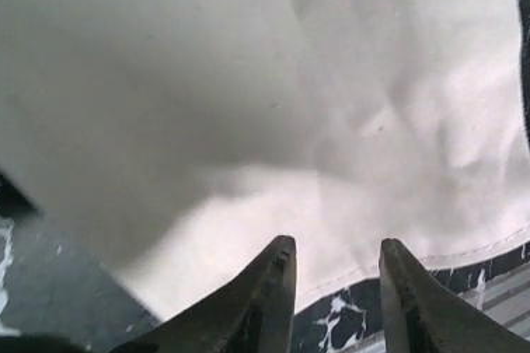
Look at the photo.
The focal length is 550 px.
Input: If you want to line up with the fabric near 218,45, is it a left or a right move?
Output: left
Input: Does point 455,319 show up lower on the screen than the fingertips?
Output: yes
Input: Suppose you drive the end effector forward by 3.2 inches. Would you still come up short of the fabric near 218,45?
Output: no
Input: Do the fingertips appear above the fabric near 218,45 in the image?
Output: no
